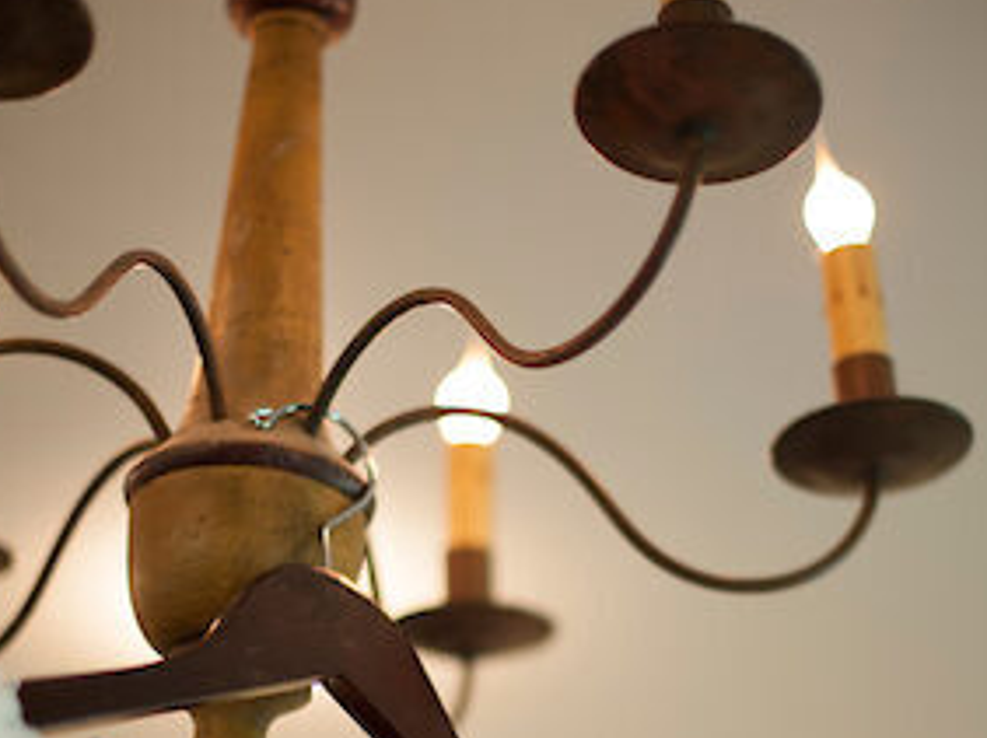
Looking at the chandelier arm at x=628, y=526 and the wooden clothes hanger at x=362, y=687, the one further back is the chandelier arm.
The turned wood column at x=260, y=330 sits 1.063 metres from the camera.
